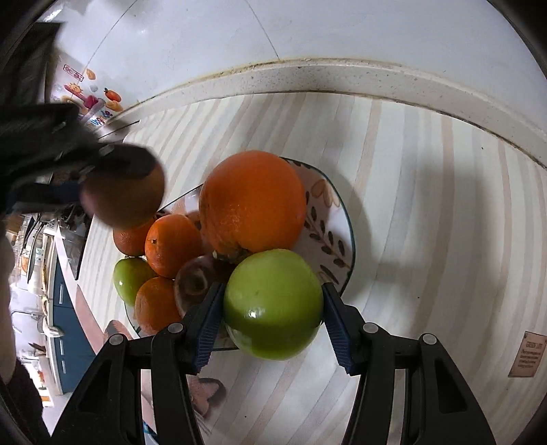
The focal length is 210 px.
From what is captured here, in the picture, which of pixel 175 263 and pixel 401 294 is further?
pixel 175 263

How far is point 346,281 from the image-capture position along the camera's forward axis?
13.2 cm

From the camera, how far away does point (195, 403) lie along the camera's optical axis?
0.175 m

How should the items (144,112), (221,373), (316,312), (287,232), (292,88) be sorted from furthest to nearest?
(144,112) > (292,88) > (221,373) > (287,232) > (316,312)

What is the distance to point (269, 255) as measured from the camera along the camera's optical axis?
10.3 centimetres

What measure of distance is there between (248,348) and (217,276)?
5.9 cm

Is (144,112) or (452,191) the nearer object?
(452,191)

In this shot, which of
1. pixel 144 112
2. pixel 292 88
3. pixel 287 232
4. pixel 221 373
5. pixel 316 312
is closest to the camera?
pixel 316 312

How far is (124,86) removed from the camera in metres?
0.292

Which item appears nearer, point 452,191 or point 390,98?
point 452,191

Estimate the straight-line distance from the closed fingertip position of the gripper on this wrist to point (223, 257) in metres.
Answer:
0.040

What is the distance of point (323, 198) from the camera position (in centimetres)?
15.9

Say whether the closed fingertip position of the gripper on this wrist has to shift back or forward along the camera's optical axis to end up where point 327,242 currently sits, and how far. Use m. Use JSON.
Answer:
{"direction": "forward", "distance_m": 0.028}

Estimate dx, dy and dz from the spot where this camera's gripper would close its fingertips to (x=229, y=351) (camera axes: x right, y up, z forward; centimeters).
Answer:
(-4.3, -7.9, 5.0)

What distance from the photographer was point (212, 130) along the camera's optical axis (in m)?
0.270

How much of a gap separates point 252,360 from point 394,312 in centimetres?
13.1

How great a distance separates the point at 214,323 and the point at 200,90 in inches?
13.72

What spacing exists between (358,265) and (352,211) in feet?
0.153

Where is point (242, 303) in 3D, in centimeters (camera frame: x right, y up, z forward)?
(-1.4, -3.2, 9.2)

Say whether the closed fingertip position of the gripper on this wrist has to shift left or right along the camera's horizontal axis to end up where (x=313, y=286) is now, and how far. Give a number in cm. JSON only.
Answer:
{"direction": "right", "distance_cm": 1.9}

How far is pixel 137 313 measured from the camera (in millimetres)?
159

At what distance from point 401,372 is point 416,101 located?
10.65 inches

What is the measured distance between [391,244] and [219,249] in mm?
131

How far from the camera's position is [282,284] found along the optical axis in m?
0.092

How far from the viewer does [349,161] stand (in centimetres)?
18.3

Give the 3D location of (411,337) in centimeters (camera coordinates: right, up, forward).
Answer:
(11.0, -8.3, 12.5)

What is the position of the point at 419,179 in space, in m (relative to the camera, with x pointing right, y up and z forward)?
(0.132, 0.047, 0.152)
